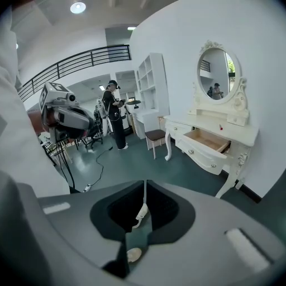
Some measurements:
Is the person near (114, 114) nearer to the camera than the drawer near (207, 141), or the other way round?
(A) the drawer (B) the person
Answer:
A
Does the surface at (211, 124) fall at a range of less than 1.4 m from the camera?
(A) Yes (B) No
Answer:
A
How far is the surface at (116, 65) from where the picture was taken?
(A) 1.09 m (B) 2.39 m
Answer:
B
